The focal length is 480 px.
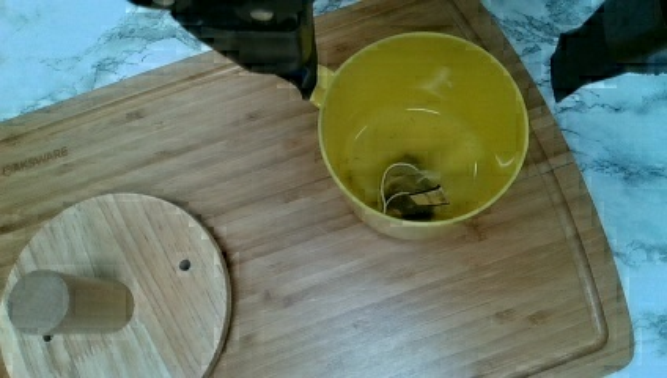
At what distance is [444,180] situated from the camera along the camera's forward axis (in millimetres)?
314

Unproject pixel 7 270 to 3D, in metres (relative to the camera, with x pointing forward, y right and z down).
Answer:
(0.328, -0.226, 0.058)

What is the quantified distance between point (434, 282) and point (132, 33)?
12.10 inches

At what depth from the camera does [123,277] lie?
0.974 feet

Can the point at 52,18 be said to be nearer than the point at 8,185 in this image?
No

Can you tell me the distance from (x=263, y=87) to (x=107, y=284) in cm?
16.7

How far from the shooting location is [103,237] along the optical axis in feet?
1.00

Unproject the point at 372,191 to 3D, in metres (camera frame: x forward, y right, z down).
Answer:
(0.316, 0.020, 0.005)

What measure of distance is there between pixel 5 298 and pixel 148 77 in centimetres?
17.5

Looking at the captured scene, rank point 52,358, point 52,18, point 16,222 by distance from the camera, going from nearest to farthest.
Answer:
1. point 52,358
2. point 16,222
3. point 52,18

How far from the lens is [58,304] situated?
0.755 feet

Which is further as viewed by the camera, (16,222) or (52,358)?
(16,222)

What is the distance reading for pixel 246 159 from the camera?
0.34m

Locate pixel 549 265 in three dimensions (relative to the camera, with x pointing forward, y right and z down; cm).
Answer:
(30.5, 13.1, 5.1)

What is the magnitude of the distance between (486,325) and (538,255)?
55 millimetres

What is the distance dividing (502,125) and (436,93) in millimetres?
51

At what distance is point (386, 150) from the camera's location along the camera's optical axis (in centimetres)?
32.1

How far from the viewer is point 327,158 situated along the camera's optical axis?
0.25m

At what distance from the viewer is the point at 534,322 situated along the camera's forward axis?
29.7 centimetres

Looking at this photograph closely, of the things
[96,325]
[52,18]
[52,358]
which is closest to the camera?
[96,325]

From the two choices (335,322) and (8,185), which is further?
(8,185)

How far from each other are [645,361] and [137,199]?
33.4 cm

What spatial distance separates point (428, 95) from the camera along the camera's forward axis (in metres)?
0.31
